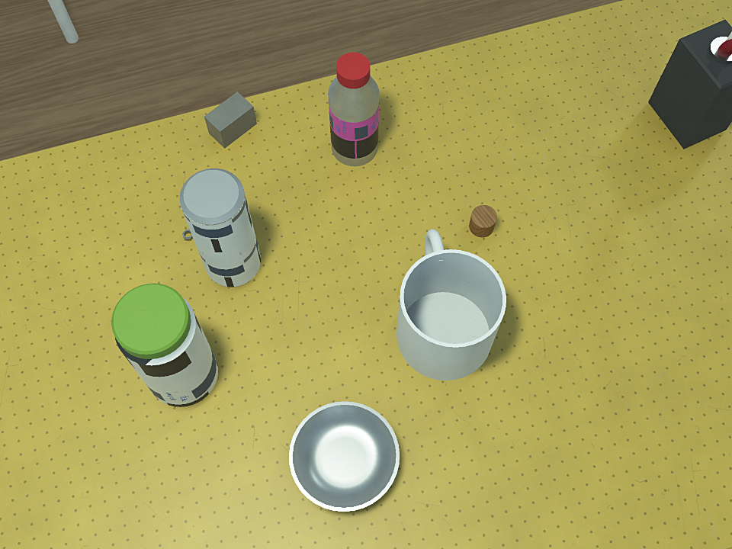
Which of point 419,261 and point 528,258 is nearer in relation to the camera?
point 419,261

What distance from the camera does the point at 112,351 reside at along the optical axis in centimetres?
79.9

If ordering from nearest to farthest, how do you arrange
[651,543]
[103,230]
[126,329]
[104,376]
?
[126,329]
[651,543]
[104,376]
[103,230]

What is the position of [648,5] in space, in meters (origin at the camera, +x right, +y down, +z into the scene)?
(0.312, -0.297, 0.966)

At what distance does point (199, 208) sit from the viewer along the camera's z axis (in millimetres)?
708

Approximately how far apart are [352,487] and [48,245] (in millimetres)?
375

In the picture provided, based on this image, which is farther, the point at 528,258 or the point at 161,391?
the point at 528,258

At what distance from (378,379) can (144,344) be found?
0.226 m

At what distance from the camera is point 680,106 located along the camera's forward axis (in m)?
0.862

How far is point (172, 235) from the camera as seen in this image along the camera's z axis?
2.782ft

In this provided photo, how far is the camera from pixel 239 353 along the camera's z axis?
798mm

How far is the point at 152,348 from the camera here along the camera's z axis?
65.1 cm

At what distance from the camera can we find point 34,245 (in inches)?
33.19

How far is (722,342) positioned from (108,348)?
1.843 ft

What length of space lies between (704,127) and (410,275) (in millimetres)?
350

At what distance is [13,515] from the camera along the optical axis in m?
0.738

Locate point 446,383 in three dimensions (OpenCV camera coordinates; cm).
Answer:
(7.2, 9.8, 78.6)
